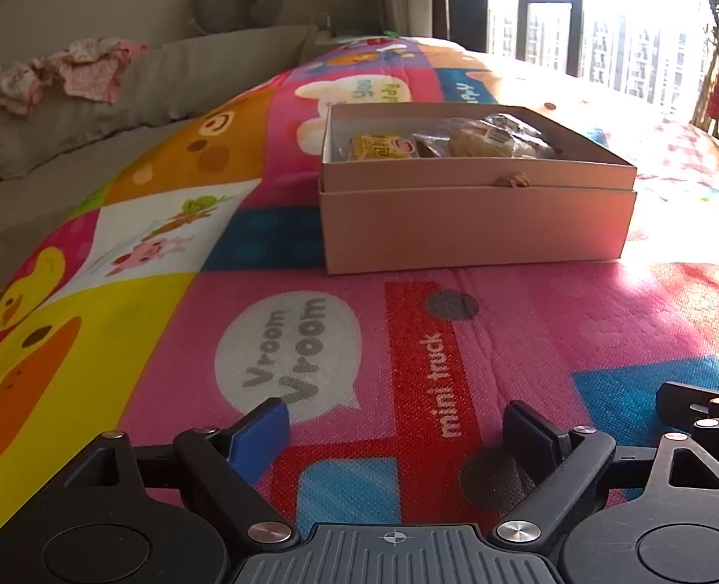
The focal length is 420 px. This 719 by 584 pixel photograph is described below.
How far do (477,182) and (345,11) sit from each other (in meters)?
1.478

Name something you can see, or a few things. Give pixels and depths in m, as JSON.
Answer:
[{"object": "colourful mat", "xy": [291, 330], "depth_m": 0.207}]

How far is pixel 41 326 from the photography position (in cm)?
22.6

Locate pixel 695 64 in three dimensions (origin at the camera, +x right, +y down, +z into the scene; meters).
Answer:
(1.771, -1.277, 1.487)

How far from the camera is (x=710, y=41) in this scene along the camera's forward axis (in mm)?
1171

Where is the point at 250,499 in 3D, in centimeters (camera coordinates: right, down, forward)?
(-2.1, 3.7, 6.9)

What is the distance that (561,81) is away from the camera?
49.2 cm

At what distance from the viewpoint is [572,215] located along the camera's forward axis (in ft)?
0.757

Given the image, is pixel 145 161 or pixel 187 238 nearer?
pixel 187 238

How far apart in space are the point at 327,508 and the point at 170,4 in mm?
1670

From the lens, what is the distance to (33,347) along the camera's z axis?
0.204m

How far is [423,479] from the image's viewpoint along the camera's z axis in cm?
13.5

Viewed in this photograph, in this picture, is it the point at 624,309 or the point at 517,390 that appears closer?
the point at 517,390

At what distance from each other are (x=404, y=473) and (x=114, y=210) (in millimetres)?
428

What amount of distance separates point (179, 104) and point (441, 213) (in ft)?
4.232

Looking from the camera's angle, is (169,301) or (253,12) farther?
(253,12)

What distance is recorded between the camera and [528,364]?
0.180 metres

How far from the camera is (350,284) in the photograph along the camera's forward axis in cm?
23.8
